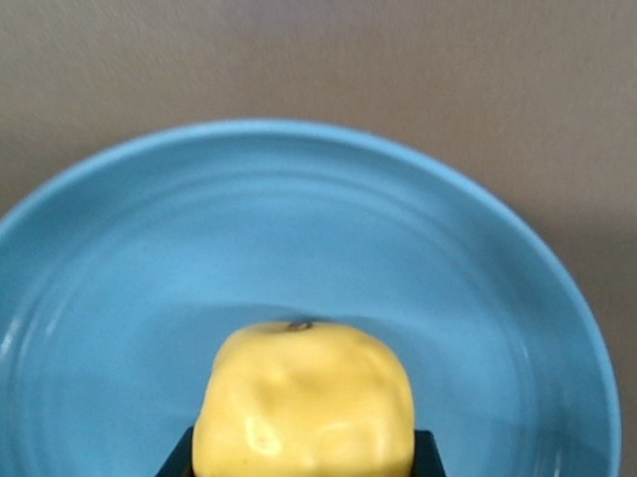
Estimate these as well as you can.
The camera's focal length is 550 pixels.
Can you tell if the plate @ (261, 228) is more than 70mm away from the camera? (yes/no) Yes
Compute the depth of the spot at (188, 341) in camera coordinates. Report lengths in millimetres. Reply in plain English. The camera is 171mm from the spot at (188, 341).
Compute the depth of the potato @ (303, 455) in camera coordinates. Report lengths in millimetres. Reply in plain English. It's roughly 130mm from the lens.
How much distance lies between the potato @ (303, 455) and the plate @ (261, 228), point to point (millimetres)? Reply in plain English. About 65mm.
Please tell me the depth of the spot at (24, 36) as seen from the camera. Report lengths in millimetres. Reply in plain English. I'd say 157mm.
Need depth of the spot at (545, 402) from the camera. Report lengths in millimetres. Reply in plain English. Maybe 163mm.
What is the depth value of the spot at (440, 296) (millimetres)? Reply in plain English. 163mm from the camera.
